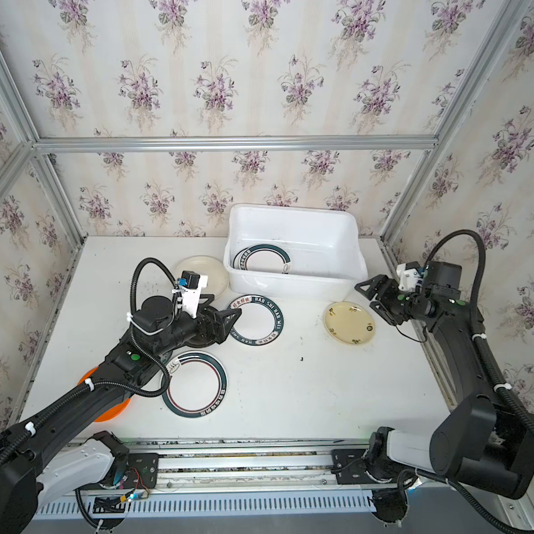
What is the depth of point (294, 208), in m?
1.18
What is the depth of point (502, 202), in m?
0.81
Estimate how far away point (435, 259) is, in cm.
104.0
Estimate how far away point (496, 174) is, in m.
0.82
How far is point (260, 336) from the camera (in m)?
0.96
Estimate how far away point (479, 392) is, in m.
0.43
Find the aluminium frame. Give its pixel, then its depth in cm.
(432, 143), 98.8 cm
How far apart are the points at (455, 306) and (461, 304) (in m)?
0.01
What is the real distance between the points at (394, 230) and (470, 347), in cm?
83.0
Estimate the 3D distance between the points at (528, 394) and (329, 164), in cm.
79.6
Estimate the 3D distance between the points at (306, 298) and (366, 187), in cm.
45.7
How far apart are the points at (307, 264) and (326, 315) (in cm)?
21.9
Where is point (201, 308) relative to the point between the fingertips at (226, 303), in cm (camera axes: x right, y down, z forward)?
-5.9, 1.3, 2.1
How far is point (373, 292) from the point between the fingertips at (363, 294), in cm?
8.8
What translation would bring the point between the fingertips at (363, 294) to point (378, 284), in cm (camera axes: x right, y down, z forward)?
-0.4, -3.1, -9.1
